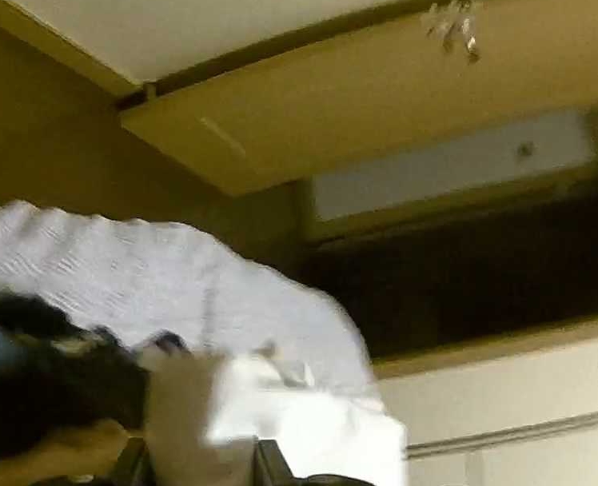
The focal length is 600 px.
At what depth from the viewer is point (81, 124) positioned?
1.47m

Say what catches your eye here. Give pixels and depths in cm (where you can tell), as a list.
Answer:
- white garment [200, 443]
- wooden door [459, 70]: 162.0 cm
- tan garment [61, 457]

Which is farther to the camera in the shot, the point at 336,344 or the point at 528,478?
the point at 528,478

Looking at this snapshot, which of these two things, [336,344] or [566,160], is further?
[566,160]

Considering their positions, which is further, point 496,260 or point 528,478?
point 496,260

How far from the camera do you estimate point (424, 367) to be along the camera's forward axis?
1952 mm

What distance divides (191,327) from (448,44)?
1.18m

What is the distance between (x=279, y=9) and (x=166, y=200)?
73.3 centimetres

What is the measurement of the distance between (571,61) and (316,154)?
908 millimetres

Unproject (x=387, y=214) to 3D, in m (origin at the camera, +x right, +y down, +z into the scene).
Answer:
(0.446, -0.148, 2.996)

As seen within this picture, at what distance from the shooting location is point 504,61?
5.199 ft

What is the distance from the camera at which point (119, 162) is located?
1.61 meters

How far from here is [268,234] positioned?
2.58 meters

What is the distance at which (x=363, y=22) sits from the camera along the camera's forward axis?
1.44 m

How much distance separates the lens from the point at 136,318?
552 mm

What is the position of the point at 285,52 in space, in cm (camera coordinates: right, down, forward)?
(-2.4, -50.1, 151.2)

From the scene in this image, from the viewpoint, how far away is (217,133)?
1784mm

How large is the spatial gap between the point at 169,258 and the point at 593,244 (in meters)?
2.42
